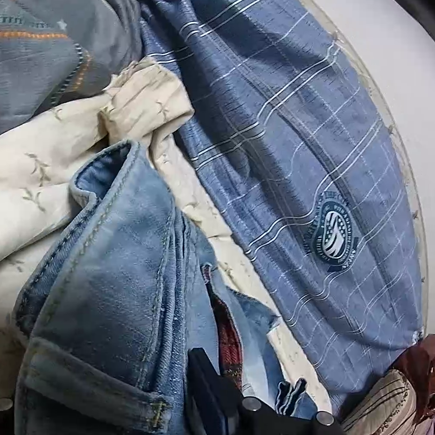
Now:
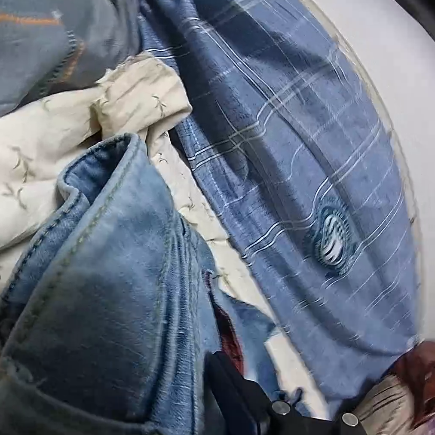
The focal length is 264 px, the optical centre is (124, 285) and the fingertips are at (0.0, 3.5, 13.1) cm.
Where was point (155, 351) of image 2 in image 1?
[155, 333]
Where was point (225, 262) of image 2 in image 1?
[230, 257]
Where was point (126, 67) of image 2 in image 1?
[130, 73]
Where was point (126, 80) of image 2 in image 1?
[131, 88]
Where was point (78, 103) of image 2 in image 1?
[87, 110]
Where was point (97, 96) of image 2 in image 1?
[104, 103]
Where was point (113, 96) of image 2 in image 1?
[119, 104]
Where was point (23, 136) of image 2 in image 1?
[39, 144]
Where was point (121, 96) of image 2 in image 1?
[127, 103]
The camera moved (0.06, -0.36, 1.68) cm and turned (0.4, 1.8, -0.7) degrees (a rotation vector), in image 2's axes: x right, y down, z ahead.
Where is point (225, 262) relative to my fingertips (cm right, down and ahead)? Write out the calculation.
Match in image 1: (230, 257)
Lens distortion: small
Corrected for the turn = (230, 257) rotated by (-0.4, -1.8, 0.7) degrees = (221, 260)
Parallax in x = 221 − 225 = -4 px, too small to triangulate
Depth ≈ 32.0 cm
Right of the camera ≈ 13.0 cm
Down from the camera ≈ -2.9 cm
From the fingertips = (right, down, depth) − fingertips = (13.0, -2.9, 32.0) − (0.0, 3.5, 13.1) = (13.0, -6.4, 18.9) cm
Between the fingers? no
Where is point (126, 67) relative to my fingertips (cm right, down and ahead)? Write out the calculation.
Match in image 1: (130, 73)
Lens distortion: too large to triangulate
Depth ≈ 16.9 cm
Right of the camera ≈ 0.2 cm
Down from the camera ≈ -18.6 cm
From the fingertips = (right, down, depth) − fingertips = (0.2, -18.6, 16.9) − (0.0, 3.5, 13.1) = (0.2, -22.1, 3.8) cm
Between the fingers? no
